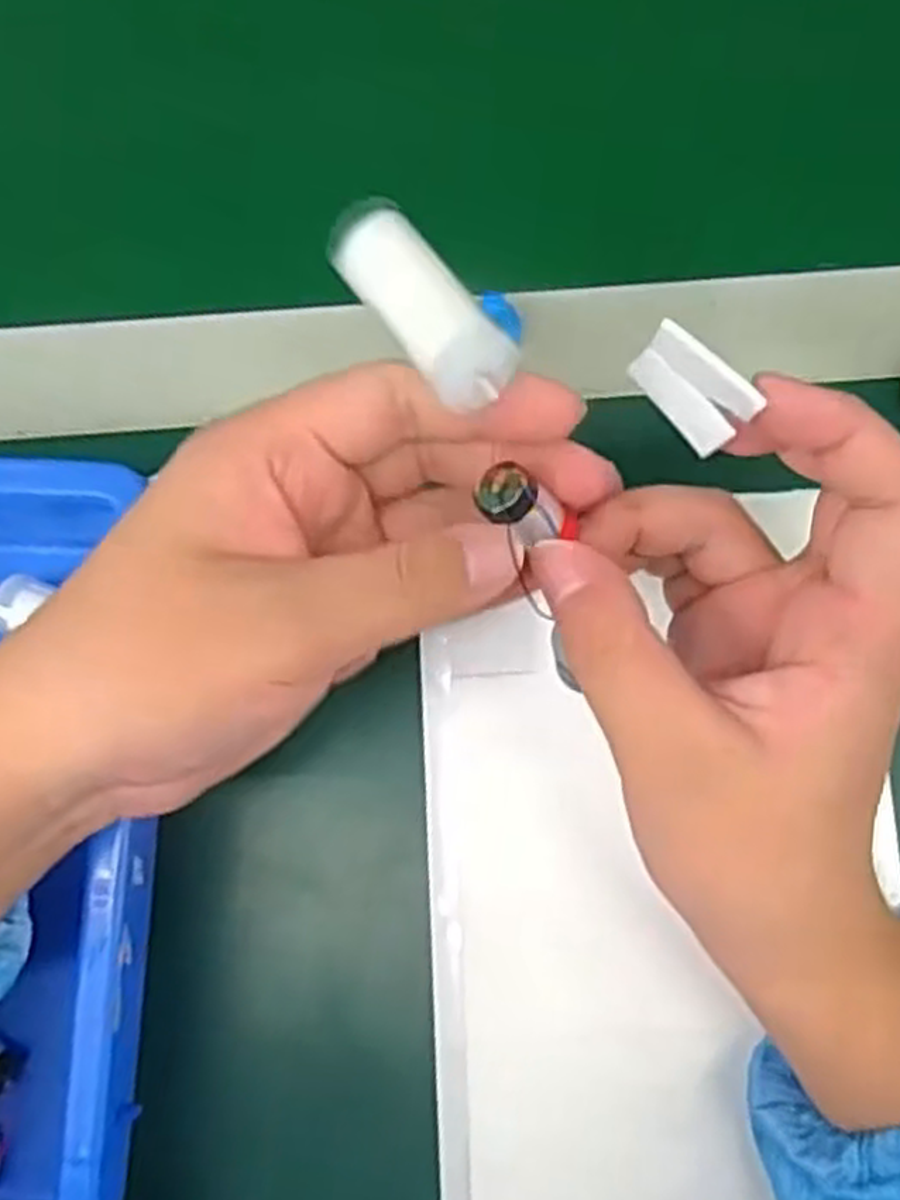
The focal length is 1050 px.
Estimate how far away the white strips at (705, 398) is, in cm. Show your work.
Edge pixels: (655, 332), (751, 422)
Actual span ≈ 3.1 cm
Span in pixels = √((751 − 655)² + (422 − 332)²) = 132 px
Depth = focal length × actual span ÷ span in pixels = 1050 × 3.1 ÷ 132 = 24.7 cm
